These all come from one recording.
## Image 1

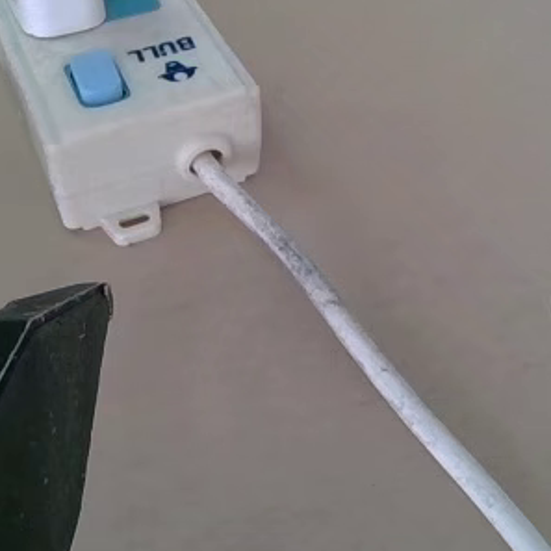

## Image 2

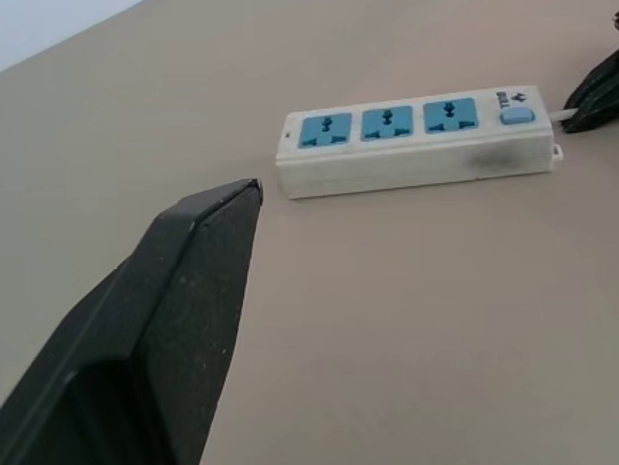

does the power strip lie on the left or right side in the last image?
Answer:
Right.
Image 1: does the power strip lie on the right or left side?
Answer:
Left.
